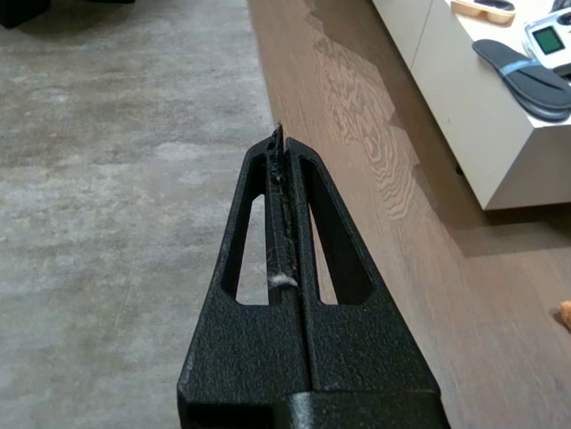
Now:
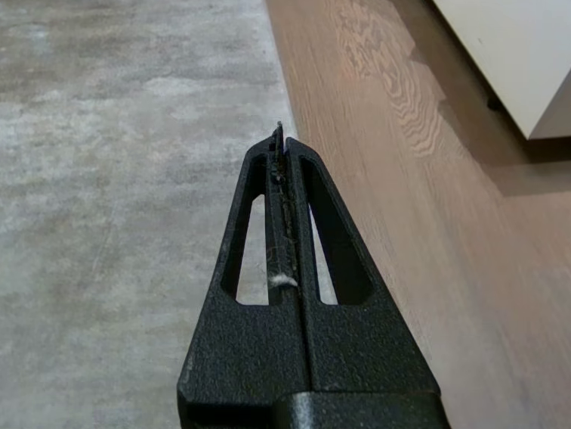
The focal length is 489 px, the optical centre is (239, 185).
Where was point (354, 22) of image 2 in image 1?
[341, 86]
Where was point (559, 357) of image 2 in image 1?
[501, 403]
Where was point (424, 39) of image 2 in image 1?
[402, 104]
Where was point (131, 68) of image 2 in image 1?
[143, 133]
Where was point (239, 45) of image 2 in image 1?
[238, 110]
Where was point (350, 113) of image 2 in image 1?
[335, 177]
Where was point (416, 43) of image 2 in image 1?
[396, 107]
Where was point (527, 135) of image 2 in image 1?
[483, 206]
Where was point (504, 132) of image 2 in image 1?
[468, 197]
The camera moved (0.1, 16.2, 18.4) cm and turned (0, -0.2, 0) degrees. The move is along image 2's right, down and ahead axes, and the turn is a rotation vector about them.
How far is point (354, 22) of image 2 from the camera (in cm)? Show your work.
In image 1: (341, 86)
Lens distortion: small
Corrected for the turn = (341, 86) rotated by (0, 0.2, 0) degrees = (343, 86)
Disparity in y = 86 - 22 = 64 px
Pixels from centre = 86 - 185 = -99 px
Depth = (focal length * move down - pixels from centre * move ahead) / disparity = (489 * 16.2 - (-99) * 18.4) / 64 = (7921.8 - (-1821.6)) / 64 = 9743.4 / 64 = 152.2 cm
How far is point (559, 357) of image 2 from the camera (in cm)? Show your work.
In image 1: (501, 403)
Lens distortion: small
Corrected for the turn = (501, 403) rotated by (0, 0.2, 0) degrees = (503, 403)
Disparity in x = 503 - 559 = -56 px
Pixels from centre = 503 - 239 = 264 px
Depth = (focal length * move right - pixels from centre * move ahead) / disparity = (489 * 0.1 - 264 * 18.4) / (-56) = (48.9 - 4857.6) / (-56) = -4808.7 / (-56) = 85.9 cm
